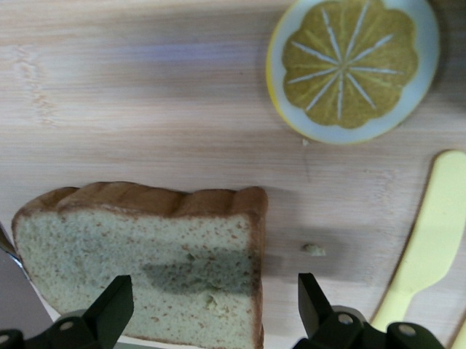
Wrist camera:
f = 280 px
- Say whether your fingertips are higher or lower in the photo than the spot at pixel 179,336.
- Higher.
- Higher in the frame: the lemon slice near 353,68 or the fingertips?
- The lemon slice near 353,68.
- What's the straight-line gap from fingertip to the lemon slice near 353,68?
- 0.129 m.
